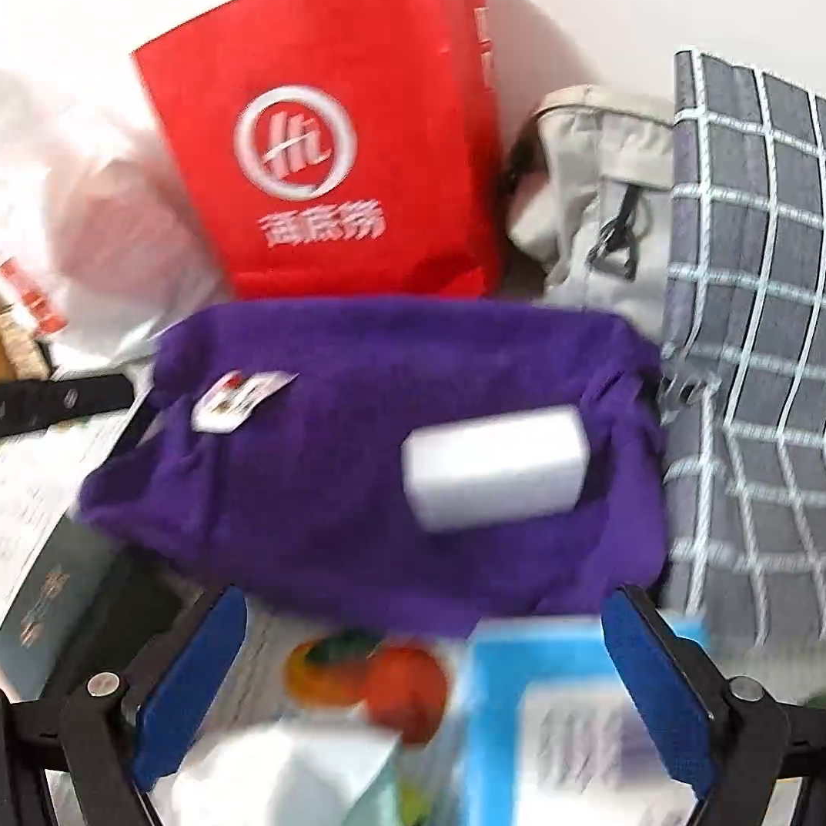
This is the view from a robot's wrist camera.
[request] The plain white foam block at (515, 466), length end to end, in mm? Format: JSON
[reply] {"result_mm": 83}
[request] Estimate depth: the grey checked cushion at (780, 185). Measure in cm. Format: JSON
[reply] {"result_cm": 16.0}
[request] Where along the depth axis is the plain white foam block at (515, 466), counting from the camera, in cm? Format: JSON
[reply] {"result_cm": 20.6}
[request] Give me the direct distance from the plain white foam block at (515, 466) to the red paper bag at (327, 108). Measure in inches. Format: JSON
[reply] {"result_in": 9.5}
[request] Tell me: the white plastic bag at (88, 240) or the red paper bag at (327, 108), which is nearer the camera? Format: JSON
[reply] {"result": "red paper bag"}
